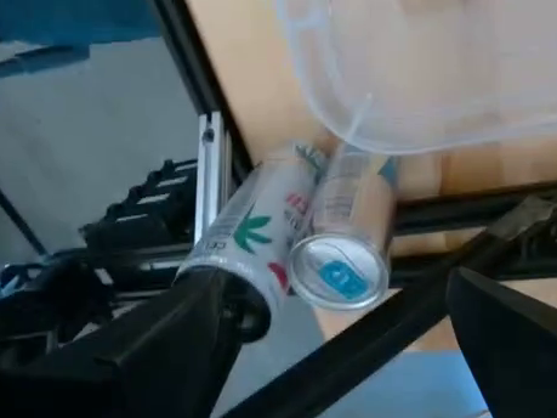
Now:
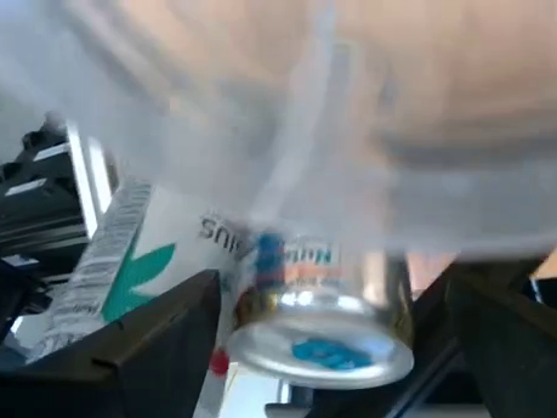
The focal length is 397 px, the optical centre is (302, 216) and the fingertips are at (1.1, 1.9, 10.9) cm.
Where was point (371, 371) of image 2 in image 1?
[365, 296]
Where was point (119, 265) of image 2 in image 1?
[239, 222]
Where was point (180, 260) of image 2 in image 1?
[271, 227]
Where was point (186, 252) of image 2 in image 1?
[275, 224]
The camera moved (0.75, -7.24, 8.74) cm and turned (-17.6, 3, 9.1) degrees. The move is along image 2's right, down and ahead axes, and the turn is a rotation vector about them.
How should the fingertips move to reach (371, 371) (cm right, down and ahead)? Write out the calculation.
In image 1: (365, 296)
Lens distortion: small
Corrected for the turn = (365, 296) rotated by (17.6, -3, -9.1) degrees = (345, 164)
Parallax in y = 164 − 371 = -207 px
Pixels from centre = 164 − 216 = -52 px
Depth = (focal length × move down − pixels from centre × move ahead) ÷ parallax = (397 × (-7.24) − (-52) × 8.74) ÷ (-207) = (-2874.28 − (-454.48)) ÷ (-207) = -2419.8 ÷ (-207) = 11.7 cm
Right of the camera = (x − centre x) × depth ÷ focal length = (371 − 302) × 11.7 ÷ 397 = 2.0 cm
Down from the camera = (y − centre y) × depth ÷ focal length = (371 − 216) × 11.7 ÷ 397 = 4.6 cm
From the fingertips = (right, down, depth) − fingertips = (2.0, 4.6, 11.7) − (1.1, 1.9, 10.9) = (0.9, 2.7, 0.8) cm
Would the fingertips close on that exact spot? no
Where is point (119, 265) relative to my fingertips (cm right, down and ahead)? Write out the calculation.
In image 1: (239, 222)
Lens distortion: small
Corrected for the turn = (239, 222) rotated by (17.6, -3, -9.1) degrees = (206, 109)
Parallax in y = 109 − 265 = -156 px
Pixels from centre = 109 − 216 = -107 px
Depth = (focal length × move down − pixels from centre × move ahead) ÷ parallax = (397 × (-7.24) − (-107) × 8.74) ÷ (-156) = (-2874.28 − (-935.18)) ÷ (-156) = -1939.1 ÷ (-156) = 12.4 cm
Right of the camera = (x − centre x) × depth ÷ focal length = (119 − 302) × 12.4 ÷ 397 = -5.7 cm
Down from the camera = (y − centre y) × depth ÷ focal length = (265 − 216) × 12.4 ÷ 397 = 1.5 cm
From the fingertips = (right, down, depth) − fingertips = (-5.7, 1.5, 12.4) − (1.1, 1.9, 10.9) = (-6.8, -0.4, 1.5) cm
Would the fingertips close on that exact spot? no
